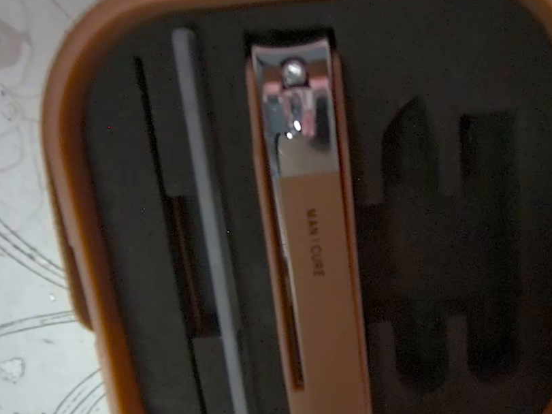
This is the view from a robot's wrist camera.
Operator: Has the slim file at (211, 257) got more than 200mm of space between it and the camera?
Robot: no
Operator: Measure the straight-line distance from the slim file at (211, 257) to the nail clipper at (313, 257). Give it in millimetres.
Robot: 22
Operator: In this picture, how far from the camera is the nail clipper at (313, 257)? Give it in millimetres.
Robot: 95
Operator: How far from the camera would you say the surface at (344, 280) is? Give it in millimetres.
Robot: 94
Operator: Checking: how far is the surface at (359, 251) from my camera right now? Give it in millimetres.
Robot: 98
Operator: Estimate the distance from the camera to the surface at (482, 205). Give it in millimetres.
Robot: 93
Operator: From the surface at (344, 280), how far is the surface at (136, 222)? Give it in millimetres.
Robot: 46
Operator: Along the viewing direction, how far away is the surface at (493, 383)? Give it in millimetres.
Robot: 96
